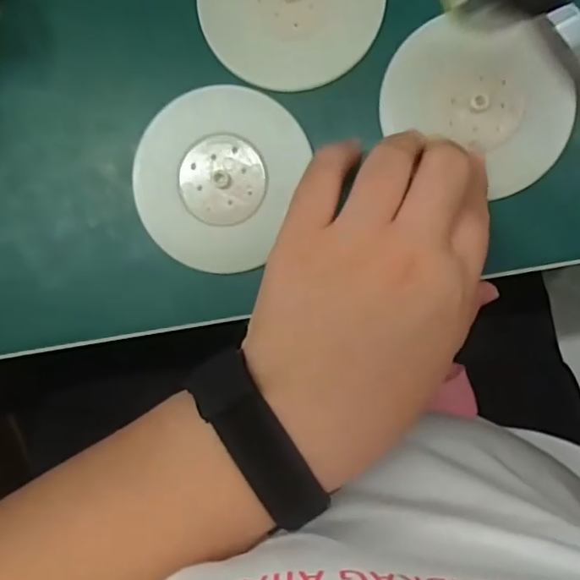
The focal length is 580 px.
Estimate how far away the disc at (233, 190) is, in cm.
27.4
